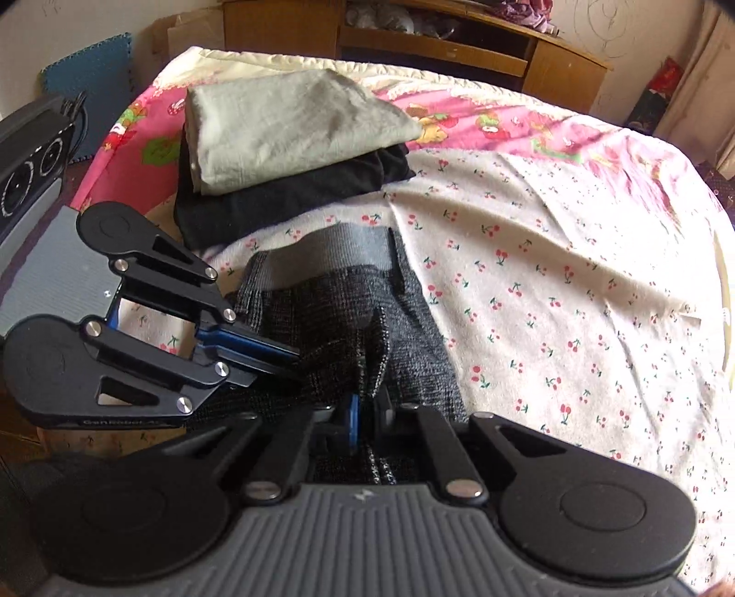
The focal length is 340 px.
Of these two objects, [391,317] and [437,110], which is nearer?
[391,317]

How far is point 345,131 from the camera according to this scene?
0.290 metres

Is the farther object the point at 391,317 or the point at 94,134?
the point at 94,134

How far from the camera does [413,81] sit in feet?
1.787

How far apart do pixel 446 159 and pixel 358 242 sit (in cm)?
21.9

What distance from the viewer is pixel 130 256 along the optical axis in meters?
0.138

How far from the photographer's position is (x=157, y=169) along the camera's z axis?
34.6 cm

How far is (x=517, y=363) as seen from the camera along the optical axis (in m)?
0.258

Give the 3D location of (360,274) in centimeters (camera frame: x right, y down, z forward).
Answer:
(-0.1, -2.3, 23.2)

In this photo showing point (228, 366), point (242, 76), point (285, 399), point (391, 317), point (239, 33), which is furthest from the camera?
point (239, 33)

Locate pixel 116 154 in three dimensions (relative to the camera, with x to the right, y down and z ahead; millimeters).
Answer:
(-345, -215, 353)

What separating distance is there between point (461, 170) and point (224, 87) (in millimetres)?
307

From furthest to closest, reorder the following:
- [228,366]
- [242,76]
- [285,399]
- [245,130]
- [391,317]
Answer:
[242,76]
[245,130]
[391,317]
[285,399]
[228,366]

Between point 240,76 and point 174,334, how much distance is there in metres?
0.497

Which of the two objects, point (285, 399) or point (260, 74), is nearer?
point (285, 399)

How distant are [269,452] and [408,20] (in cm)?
118.8

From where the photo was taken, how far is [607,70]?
80.7 cm

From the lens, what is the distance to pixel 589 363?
0.267 meters

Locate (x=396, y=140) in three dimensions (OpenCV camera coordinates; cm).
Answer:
(3.3, -16.5, 30.9)

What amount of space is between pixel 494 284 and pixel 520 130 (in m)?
0.410

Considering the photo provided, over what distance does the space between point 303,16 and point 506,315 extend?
103.7 cm

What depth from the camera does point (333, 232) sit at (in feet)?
0.817

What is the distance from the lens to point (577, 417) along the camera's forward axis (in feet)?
0.792
